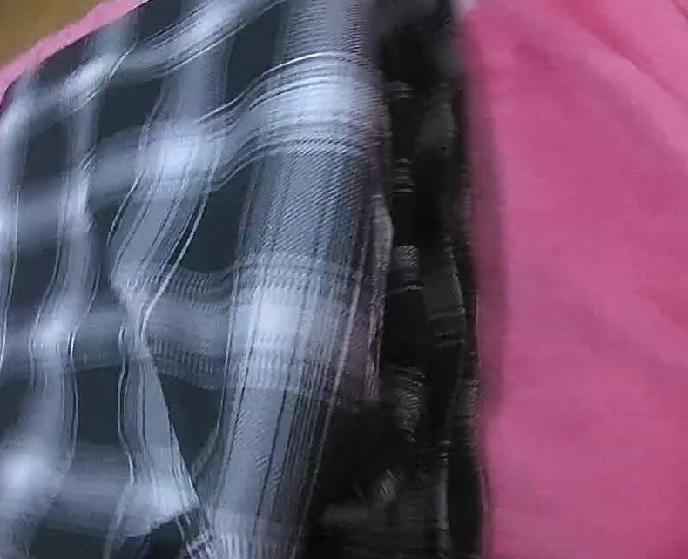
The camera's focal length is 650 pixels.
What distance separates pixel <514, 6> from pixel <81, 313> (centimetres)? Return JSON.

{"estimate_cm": 17.1}

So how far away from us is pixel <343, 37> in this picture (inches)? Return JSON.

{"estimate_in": 6.4}

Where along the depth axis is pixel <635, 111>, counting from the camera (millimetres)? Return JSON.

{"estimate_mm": 156}

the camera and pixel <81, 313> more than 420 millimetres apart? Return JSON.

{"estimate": false}

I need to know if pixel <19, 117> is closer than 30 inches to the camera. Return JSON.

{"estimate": true}

